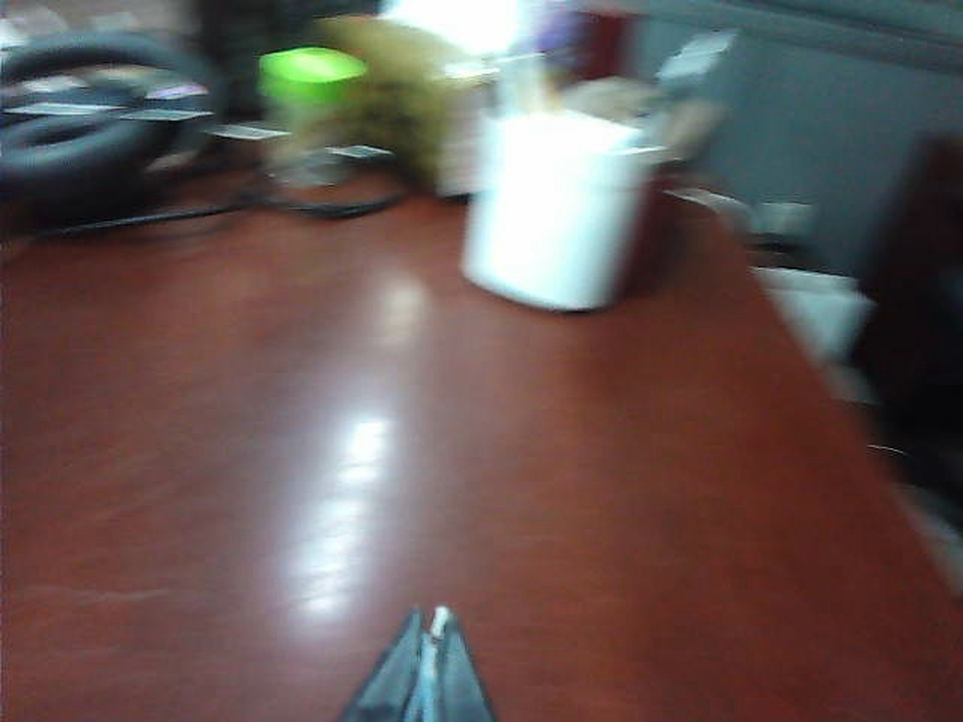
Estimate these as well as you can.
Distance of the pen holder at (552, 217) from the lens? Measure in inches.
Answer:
14.6 inches
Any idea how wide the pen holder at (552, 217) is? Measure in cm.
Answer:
8.8 centimetres
